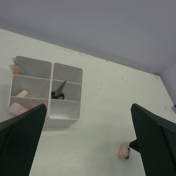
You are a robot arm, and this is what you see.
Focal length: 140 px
the black-handled scissors located at column 58, row 94 left-right relation to gripper: Left.
finger-to-white eraser located at column 21, row 93 gap: 314 millimeters.
end effector to the black-handled scissors located at column 58, row 94 axial: 210 millimeters.
